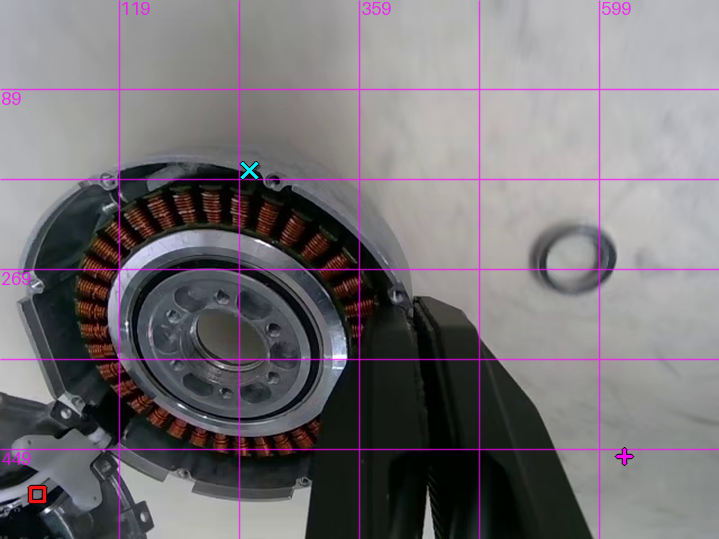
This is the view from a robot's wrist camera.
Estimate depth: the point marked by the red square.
98 millimetres
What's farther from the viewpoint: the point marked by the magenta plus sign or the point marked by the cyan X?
the point marked by the magenta plus sign
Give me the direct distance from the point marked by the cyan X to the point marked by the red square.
87 millimetres
